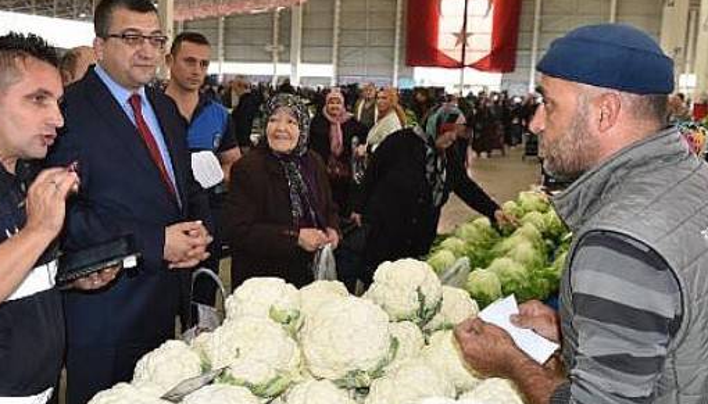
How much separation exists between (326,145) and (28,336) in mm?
5389

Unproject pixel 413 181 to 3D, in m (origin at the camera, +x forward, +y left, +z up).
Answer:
(4.82, -0.34, 0.12)

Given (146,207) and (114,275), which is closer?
(114,275)

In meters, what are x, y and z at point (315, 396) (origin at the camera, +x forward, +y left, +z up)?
(1.58, 0.07, -0.38)

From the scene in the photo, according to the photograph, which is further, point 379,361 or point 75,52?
point 75,52

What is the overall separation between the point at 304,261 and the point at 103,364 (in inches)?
42.7

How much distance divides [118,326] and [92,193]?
0.41 metres

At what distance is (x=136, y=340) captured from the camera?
99.1 inches

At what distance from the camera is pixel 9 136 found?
1.79 metres

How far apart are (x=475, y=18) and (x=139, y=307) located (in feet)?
89.4

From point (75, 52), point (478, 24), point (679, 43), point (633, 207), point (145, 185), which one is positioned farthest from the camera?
point (478, 24)

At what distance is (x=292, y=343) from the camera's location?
5.65 ft

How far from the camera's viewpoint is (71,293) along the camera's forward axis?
2.40 meters

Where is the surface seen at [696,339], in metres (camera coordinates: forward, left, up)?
(1.27, -0.51, -0.21)

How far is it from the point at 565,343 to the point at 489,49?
2811 cm

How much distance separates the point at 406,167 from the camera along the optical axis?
15.8ft

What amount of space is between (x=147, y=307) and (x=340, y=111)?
469cm

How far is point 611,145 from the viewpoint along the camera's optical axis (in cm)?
144

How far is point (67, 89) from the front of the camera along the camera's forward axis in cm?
262

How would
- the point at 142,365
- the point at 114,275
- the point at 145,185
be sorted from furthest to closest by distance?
the point at 145,185 > the point at 114,275 > the point at 142,365

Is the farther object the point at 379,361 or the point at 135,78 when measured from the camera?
the point at 135,78

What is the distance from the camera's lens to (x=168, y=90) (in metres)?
4.21

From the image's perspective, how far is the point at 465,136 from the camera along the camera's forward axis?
5806 mm
